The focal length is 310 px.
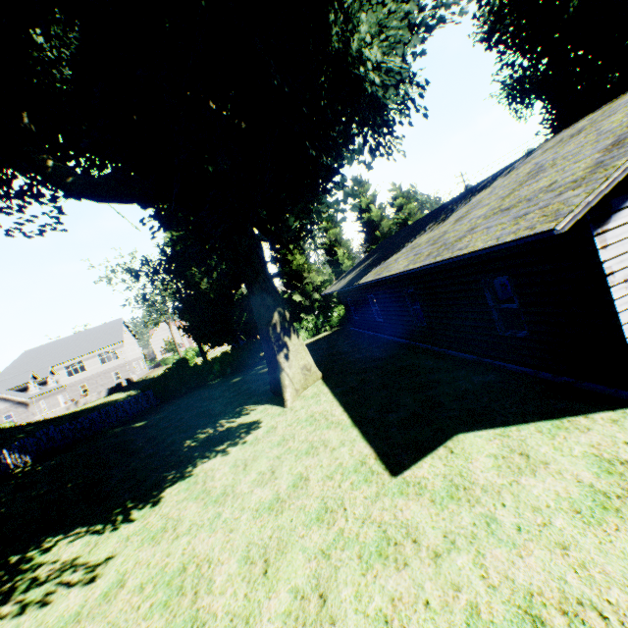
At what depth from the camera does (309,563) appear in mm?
4961

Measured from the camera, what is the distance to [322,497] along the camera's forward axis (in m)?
6.43

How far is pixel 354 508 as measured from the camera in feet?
18.9

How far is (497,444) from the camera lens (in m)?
6.02

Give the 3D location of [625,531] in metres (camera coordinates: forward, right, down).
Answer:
(3.72, 3.69, 2.58)

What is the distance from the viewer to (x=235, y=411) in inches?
593

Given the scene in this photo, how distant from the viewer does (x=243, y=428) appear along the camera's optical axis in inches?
484

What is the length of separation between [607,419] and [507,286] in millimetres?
12047

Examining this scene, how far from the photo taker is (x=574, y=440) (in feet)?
17.7

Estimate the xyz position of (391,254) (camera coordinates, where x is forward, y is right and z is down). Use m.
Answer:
(14.91, 3.66, -2.82)

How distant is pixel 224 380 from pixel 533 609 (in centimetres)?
2386

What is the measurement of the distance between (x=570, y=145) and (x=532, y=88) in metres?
25.7

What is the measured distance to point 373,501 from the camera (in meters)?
5.75

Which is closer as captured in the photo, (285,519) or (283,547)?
(283,547)

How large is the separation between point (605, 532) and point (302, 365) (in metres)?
11.3

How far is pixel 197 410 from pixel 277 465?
11484 millimetres

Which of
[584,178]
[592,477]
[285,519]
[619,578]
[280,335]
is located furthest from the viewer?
[280,335]

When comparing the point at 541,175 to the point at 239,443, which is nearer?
the point at 541,175

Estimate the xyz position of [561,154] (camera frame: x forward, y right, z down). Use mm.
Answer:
(7656, 6041, -3888)

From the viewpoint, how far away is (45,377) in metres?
46.7

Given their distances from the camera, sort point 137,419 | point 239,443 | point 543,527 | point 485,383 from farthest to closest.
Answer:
point 137,419 > point 239,443 > point 485,383 > point 543,527

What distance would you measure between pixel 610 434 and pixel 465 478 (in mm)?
2461

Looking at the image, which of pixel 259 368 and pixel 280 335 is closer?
pixel 280 335
